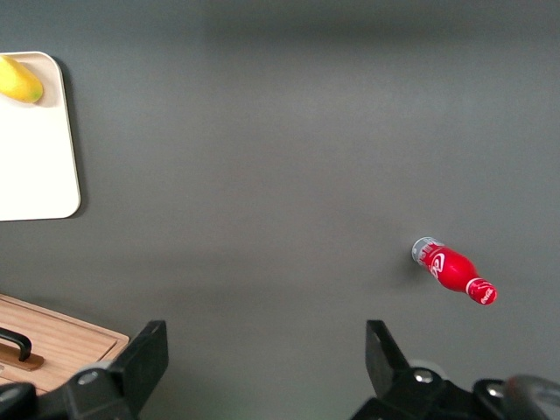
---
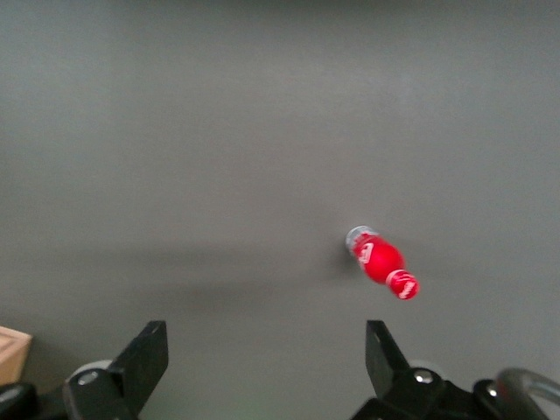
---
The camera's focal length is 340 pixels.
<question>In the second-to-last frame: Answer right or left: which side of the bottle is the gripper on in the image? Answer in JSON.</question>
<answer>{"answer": "left"}</answer>
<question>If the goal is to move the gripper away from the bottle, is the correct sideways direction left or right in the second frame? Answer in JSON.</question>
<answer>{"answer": "left"}</answer>
